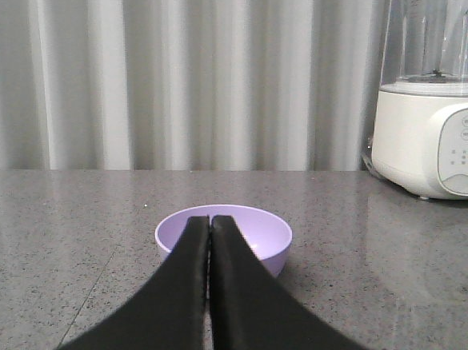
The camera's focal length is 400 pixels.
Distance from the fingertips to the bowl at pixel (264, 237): 12.5 inches.
